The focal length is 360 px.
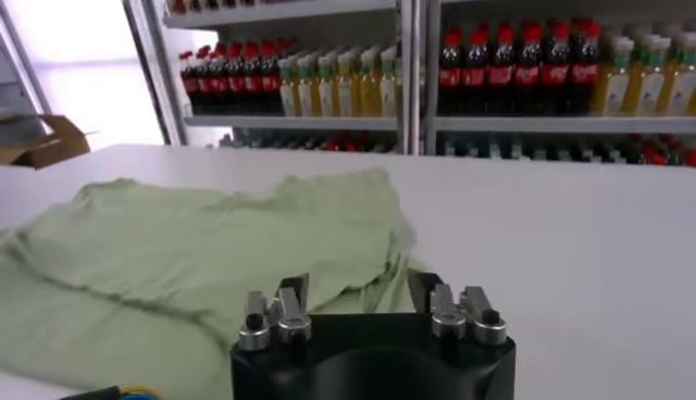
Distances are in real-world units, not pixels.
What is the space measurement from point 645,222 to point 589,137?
937mm

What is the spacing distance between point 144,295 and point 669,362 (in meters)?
0.45

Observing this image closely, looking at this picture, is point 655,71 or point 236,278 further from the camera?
point 655,71

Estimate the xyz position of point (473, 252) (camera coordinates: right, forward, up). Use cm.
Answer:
(13.2, 39.2, -5.3)

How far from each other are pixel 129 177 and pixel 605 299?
755mm

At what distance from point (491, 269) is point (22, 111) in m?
3.47

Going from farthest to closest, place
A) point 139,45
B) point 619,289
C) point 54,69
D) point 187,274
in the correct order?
point 54,69
point 139,45
point 187,274
point 619,289

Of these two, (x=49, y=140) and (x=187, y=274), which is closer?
(x=187, y=274)

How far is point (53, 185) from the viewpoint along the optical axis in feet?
2.23

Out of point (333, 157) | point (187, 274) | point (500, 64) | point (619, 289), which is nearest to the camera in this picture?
point (619, 289)

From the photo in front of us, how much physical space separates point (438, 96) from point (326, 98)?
37.1 cm

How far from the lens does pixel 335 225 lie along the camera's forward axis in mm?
452

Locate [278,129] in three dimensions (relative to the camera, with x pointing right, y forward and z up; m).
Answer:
(-0.319, 1.570, 0.324)

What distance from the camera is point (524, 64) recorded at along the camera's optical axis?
990 millimetres

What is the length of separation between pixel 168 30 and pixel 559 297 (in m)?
2.36

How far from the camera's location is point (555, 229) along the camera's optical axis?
41.7 cm

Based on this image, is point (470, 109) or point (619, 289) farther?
point (470, 109)

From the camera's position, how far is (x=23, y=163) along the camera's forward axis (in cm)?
228.0

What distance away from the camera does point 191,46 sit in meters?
2.01

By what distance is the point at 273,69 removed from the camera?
1249mm

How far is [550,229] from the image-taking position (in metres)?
0.42

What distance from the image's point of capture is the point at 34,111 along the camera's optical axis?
8.618 ft

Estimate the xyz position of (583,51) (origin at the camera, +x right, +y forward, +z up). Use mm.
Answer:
(608, 940, 401)
